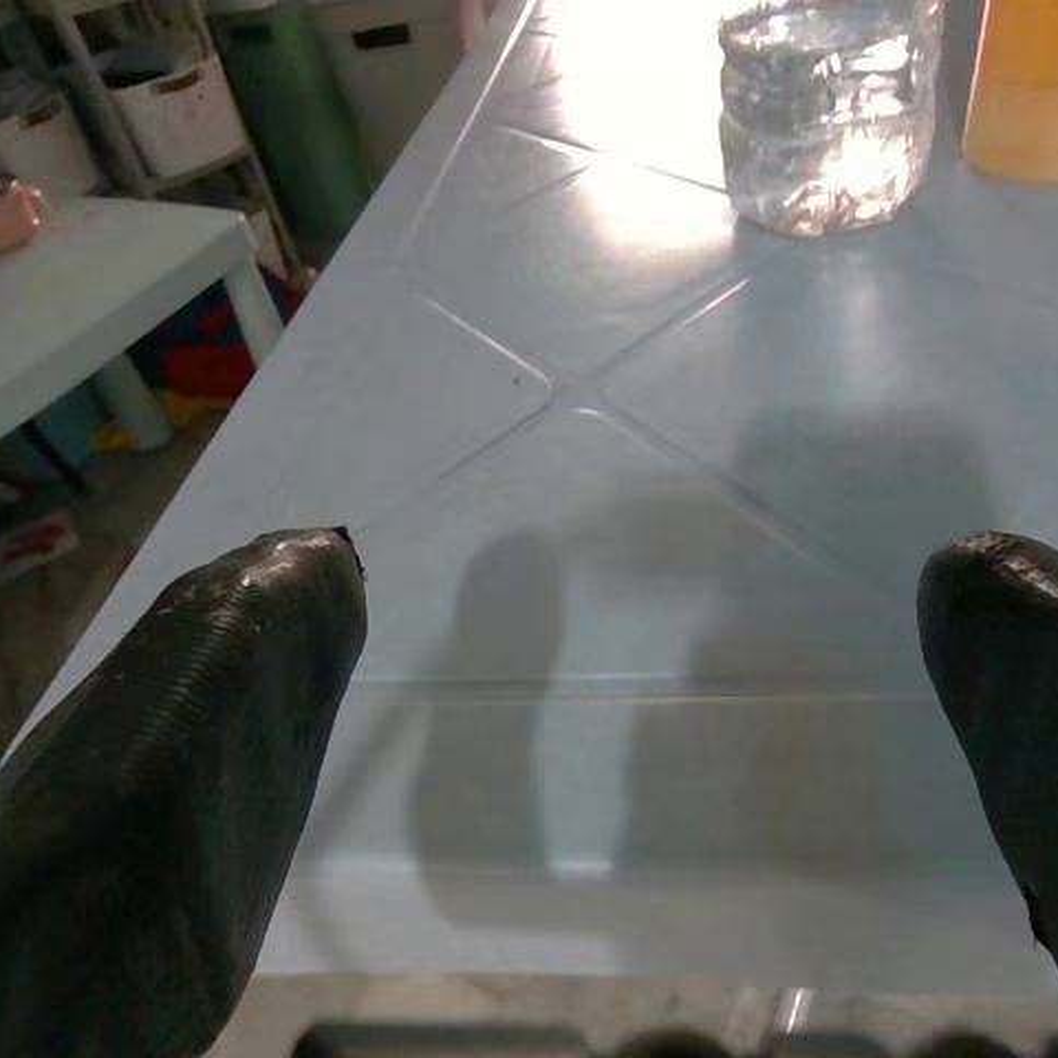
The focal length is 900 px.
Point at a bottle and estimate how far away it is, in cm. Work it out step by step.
Position in the image: (827, 78)
Endpoints: (721, 117), (933, 117)
Apparent size = 933 − 721 = 212 px
Actual size ≈ 5.7 cm
Depth = focal length × actual size ÷ apparent size = 900 × 5.7 ÷ 212 = 24.2 cm
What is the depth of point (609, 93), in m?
0.366
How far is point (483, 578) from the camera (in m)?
0.169
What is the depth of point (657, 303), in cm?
23.2
